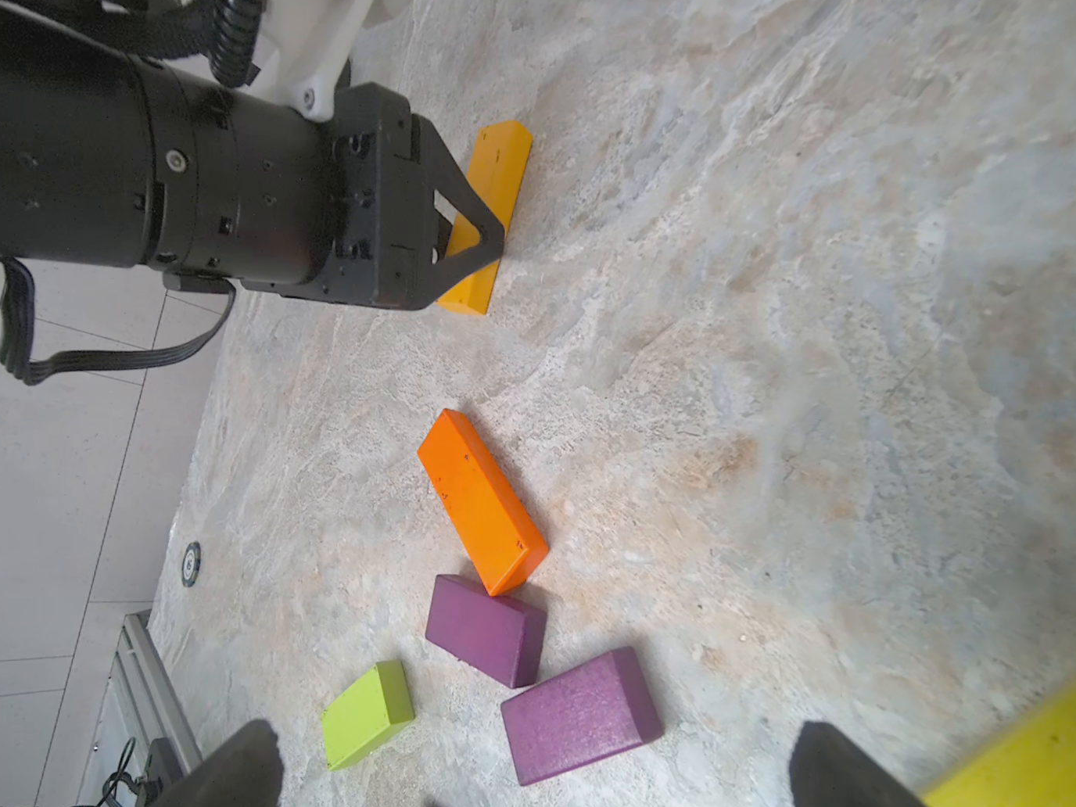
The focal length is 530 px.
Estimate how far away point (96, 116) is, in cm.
15.1
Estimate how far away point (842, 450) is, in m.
0.16
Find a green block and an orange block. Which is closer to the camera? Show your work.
Green block: pixel (367, 713), depth ≈ 27.3 cm
Orange block: pixel (503, 543), depth ≈ 22.8 cm
Compare the depths: 22.8 < 27.3
Closer to the camera: orange block
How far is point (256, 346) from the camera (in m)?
0.51
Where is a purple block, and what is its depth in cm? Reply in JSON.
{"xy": [586, 716], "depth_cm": 18.9}
